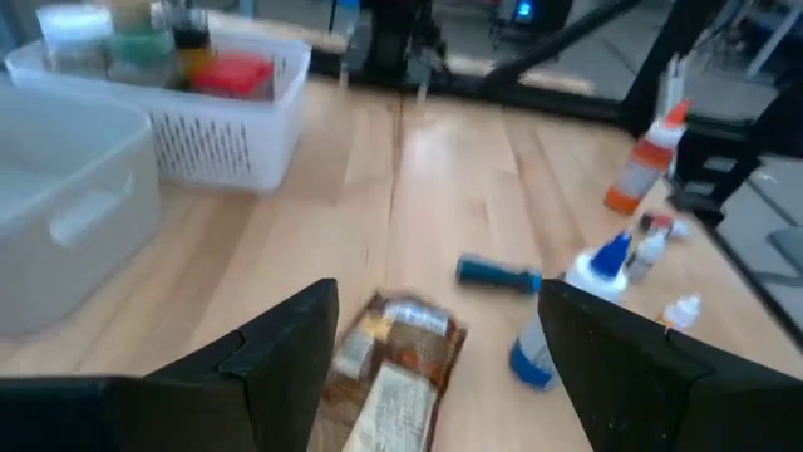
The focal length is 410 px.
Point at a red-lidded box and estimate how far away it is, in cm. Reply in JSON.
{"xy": [239, 77], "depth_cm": 32.6}
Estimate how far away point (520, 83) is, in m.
0.611
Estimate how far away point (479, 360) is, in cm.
26.6
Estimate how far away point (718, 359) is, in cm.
6.2
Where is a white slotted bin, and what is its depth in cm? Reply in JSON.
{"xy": [227, 138], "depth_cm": 30.6}
